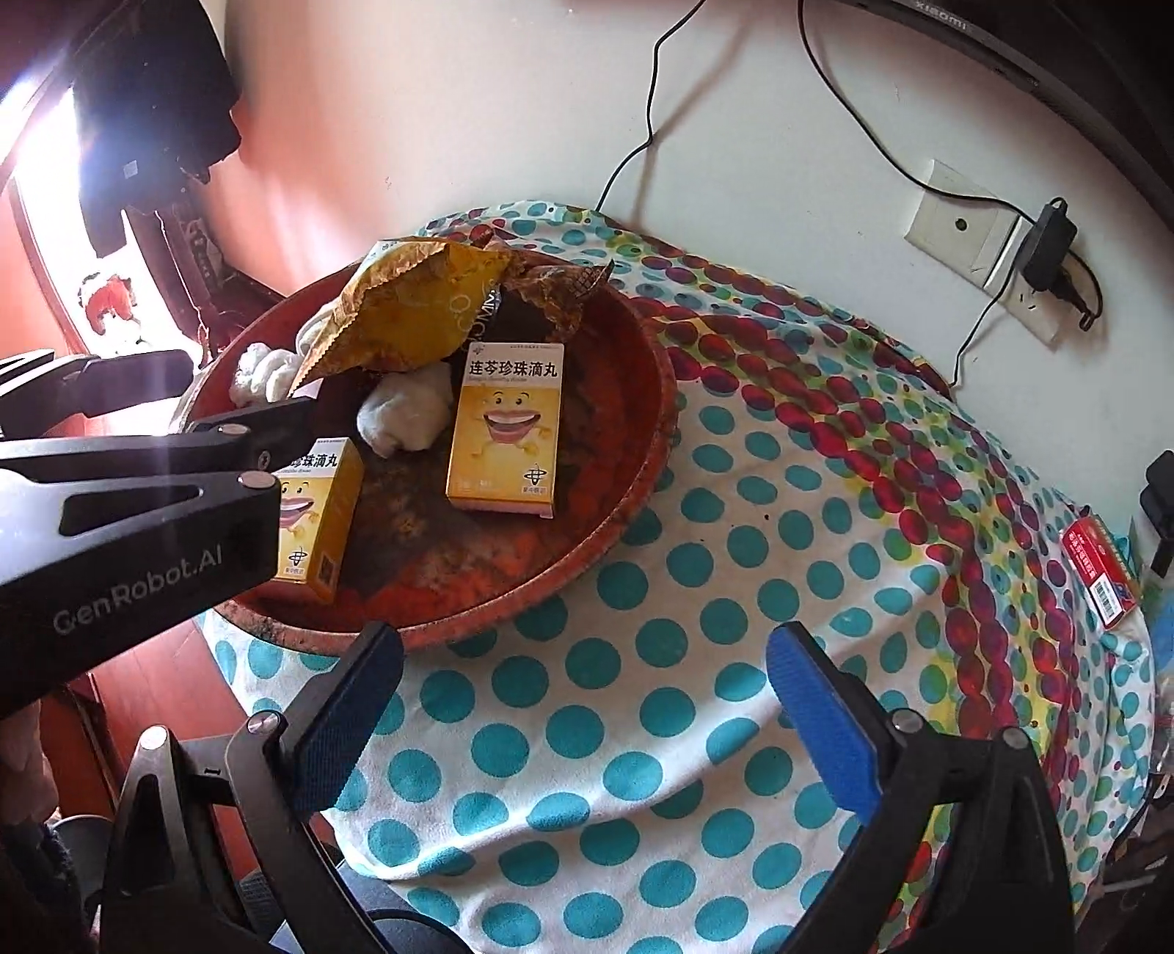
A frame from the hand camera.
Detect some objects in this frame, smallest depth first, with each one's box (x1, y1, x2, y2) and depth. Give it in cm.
1. yellow snack bag: [291, 239, 514, 393], 19.1 cm
2. yellow medicine box: [261, 437, 364, 603], 19.9 cm
3. yellow medicine box: [447, 342, 564, 518], 21.2 cm
4. red round tray: [182, 266, 677, 655], 21.4 cm
5. white crumpled tissue: [357, 362, 453, 458], 22.8 cm
6. white crumpled tissue: [294, 298, 338, 358], 24.4 cm

